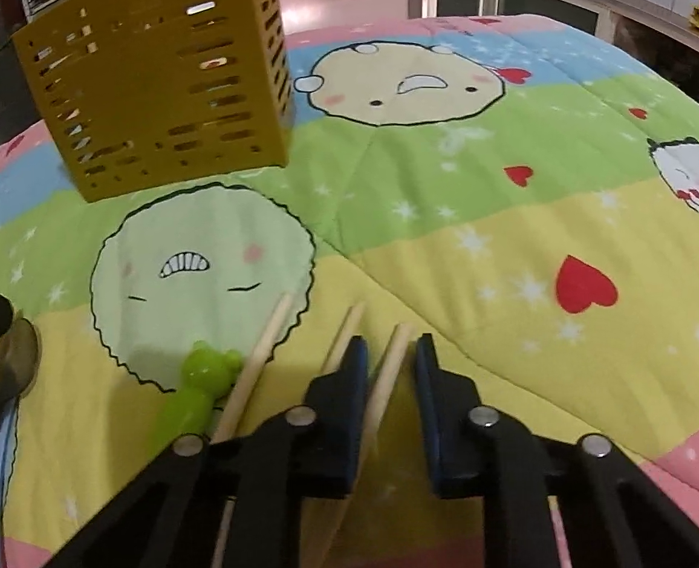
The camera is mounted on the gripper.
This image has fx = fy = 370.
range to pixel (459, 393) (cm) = 9.0
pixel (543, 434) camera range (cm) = 9.7
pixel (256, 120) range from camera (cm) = 17.7
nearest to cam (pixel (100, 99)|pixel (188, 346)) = pixel (188, 346)
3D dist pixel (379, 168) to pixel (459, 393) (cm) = 12.3
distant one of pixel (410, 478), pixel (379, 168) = pixel (379, 168)
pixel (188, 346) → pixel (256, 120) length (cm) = 11.8
